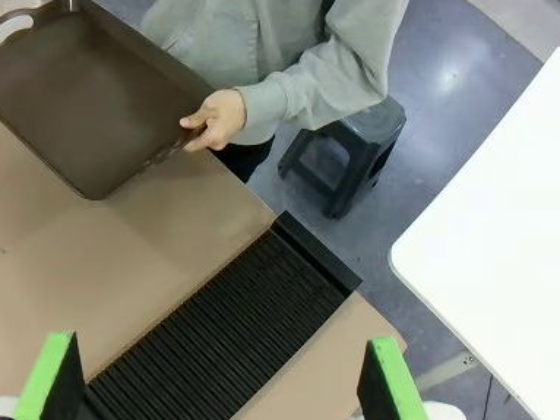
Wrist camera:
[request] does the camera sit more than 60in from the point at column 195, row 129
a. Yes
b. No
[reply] b
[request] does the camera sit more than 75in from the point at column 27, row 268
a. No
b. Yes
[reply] a
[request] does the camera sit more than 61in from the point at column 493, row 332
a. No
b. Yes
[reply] a
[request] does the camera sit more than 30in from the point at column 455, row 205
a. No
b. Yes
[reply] b
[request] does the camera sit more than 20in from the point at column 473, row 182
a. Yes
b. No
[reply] a
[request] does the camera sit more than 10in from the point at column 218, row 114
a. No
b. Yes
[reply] b
